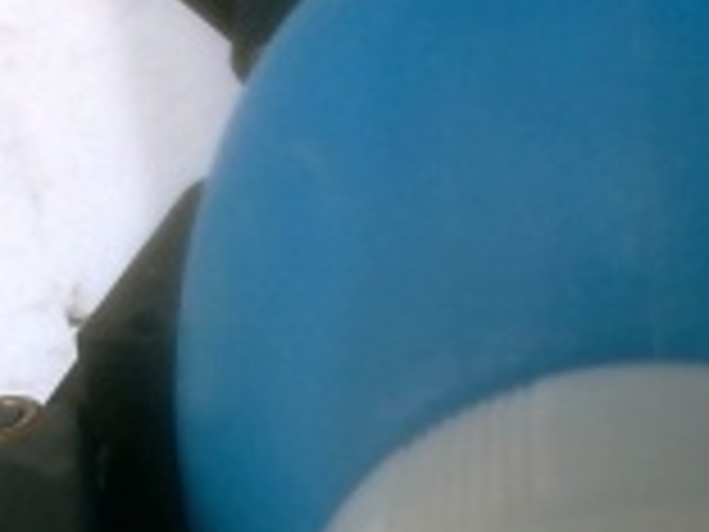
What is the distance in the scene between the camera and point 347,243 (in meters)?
0.077

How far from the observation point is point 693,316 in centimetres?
7.0

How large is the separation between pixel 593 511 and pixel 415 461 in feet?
0.043

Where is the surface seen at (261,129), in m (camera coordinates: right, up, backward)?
(-0.008, 0.012, -0.085)

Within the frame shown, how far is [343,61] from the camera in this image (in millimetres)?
80

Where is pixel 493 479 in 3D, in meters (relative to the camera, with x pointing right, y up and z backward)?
(0.009, -0.013, -0.061)

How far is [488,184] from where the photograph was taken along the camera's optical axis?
0.240 ft

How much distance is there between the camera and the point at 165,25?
279 mm

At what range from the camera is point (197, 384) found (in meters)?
0.088

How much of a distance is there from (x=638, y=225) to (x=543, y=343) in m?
0.011

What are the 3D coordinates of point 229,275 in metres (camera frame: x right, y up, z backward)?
(-0.010, -0.001, -0.085)

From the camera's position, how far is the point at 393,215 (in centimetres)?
7.5

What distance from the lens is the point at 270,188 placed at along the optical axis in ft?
0.269

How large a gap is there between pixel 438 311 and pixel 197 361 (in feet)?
0.082

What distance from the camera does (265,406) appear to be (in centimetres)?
8.1

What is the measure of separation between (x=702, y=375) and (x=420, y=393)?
0.020 metres

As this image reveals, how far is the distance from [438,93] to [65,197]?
245 millimetres
